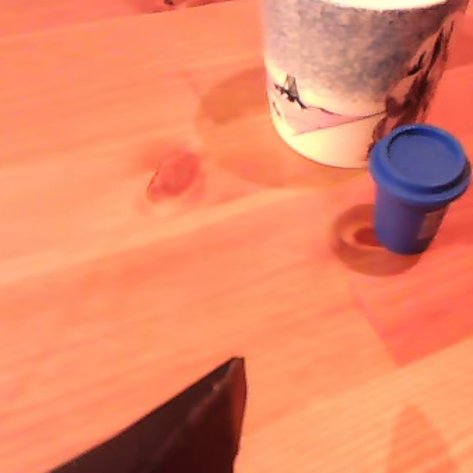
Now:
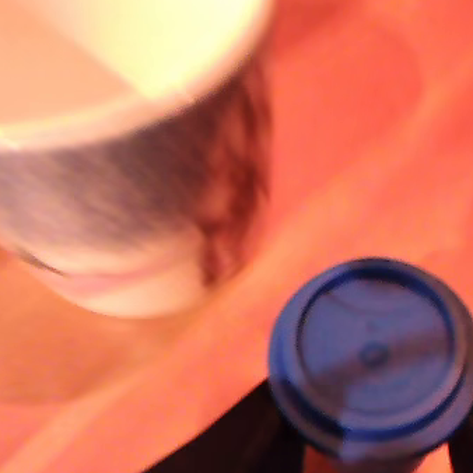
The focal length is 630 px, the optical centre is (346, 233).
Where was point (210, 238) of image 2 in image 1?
[387, 119]
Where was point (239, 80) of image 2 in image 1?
[444, 17]
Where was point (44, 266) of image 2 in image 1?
[298, 100]
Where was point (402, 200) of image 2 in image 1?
out of view
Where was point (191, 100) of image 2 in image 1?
[420, 12]
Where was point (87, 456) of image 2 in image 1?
[275, 215]
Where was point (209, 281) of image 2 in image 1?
[372, 154]
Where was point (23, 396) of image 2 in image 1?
[250, 176]
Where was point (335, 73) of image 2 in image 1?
out of view
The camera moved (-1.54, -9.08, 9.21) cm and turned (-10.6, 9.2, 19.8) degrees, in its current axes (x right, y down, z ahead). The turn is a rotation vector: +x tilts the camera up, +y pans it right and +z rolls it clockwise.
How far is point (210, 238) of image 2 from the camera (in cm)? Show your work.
Match in image 1: (387, 119)
Lens distortion: small
Without the rotation = (387, 119) rotated by (10.6, -9.2, -19.8) degrees = (222, 4)
Shift in y = 4 - 238 = -234 px
Pixels from centre = 4 - 233 = -229 px
Depth = (focal length * move down - pixels from centre * move ahead) / shift = (630 * (-9.08) - (-229) * 9.21) / (-234) = (-5720.4 - (-2109.09)) / (-234) = -3611.31 / (-234) = 15.4 cm
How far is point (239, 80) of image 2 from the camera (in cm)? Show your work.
Match in image 1: (444, 17)
Lens distortion: small
Without the rotation = (444, 17) rotated by (10.6, -9.2, -19.8) degrees = (241, -126)
Shift in y = -126 - 80 = -206 px
Pixels from centre = -126 - 233 = -359 px
Depth = (focal length * move down - pixels from centre * move ahead) / shift = (630 * (-9.08) - (-359) * 9.21) / (-206) = (-5720.4 - (-3306.39)) / (-206) = -2414.01 / (-206) = 11.7 cm
